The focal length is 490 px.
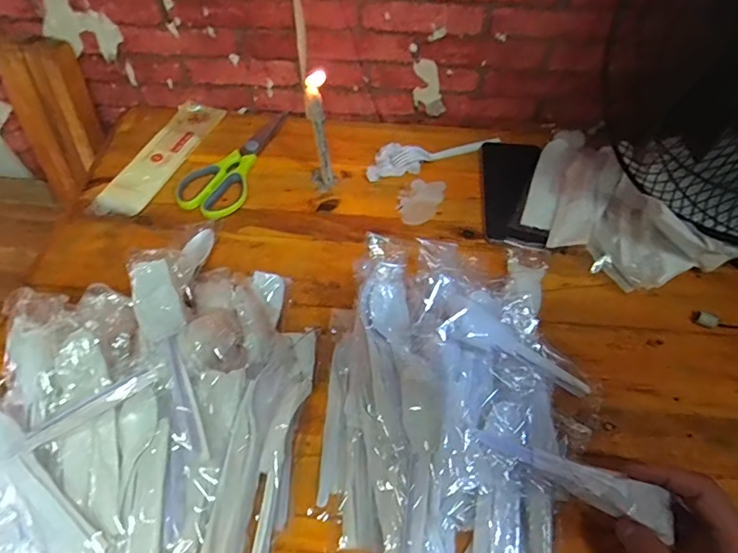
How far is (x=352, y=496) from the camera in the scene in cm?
37.4

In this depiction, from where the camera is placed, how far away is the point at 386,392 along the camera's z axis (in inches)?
14.64

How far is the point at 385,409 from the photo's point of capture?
1.212 feet

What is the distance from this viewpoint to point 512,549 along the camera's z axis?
1.162ft

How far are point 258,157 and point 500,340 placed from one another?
37.9 cm

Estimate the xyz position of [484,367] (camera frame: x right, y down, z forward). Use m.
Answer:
(0.094, 0.074, 0.402)

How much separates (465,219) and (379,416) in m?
0.273

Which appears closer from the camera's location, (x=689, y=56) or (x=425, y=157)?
(x=689, y=56)

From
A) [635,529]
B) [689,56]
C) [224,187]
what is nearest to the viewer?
[635,529]

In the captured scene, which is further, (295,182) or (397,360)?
(295,182)

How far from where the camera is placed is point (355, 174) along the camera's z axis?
602mm

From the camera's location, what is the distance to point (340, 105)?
0.651 meters

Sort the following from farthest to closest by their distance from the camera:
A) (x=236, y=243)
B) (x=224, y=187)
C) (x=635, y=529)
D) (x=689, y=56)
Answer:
(x=224, y=187), (x=236, y=243), (x=689, y=56), (x=635, y=529)

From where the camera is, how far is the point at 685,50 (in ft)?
1.336

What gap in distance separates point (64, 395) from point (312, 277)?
0.771 feet

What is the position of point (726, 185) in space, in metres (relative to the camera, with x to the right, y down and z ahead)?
(0.296, -0.075, 0.409)

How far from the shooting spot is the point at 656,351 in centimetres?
46.7

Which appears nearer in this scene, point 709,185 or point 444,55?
point 709,185

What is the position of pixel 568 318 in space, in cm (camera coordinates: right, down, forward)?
(19.7, 4.2, 48.6)

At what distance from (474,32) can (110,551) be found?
59.4 centimetres

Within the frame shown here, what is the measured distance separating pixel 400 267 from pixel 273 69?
0.348 meters

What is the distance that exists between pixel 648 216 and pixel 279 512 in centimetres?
42.8

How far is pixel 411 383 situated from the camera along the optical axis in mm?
367
